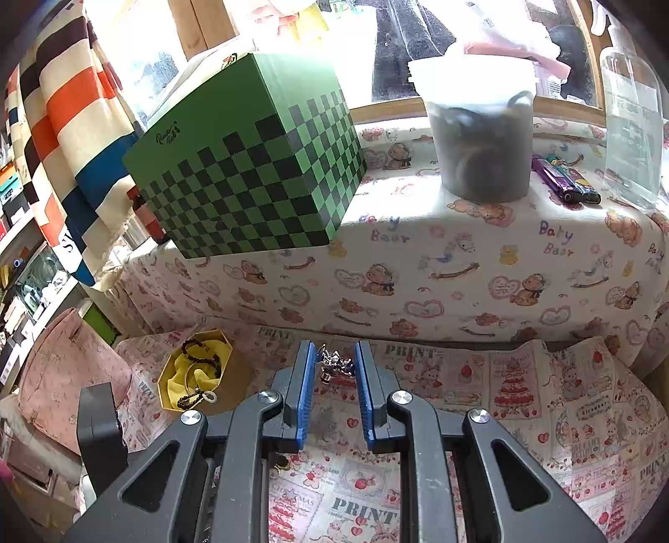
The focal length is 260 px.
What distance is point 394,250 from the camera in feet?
0.61

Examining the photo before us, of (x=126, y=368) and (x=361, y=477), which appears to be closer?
(x=361, y=477)

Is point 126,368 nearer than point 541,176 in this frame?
No

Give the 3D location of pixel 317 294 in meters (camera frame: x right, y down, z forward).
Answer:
(-0.017, 0.013, 0.256)

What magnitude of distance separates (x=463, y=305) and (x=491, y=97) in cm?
16.6

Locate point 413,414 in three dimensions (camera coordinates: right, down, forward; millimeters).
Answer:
(25, 42, 70)

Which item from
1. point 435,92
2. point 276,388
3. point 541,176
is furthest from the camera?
point 541,176

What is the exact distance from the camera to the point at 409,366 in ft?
0.79

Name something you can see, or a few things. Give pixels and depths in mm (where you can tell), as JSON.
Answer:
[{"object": "green checkered box", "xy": [250, 166], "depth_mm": 141}, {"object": "grey tub", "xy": [480, 146], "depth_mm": 131}, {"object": "small silver charm", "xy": [332, 366], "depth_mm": 125}, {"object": "clear bottle", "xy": [631, 125]}, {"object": "pink bag", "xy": [70, 368]}]

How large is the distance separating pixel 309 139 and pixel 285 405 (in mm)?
145

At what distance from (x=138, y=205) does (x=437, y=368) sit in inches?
17.28

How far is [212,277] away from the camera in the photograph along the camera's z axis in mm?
297

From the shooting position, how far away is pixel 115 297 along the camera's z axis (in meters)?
0.46

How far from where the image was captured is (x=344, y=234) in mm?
191

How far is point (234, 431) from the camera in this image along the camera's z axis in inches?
2.40

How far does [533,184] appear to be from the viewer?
6.06 inches

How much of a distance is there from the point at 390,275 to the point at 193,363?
27.0cm

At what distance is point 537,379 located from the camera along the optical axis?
0.536 ft
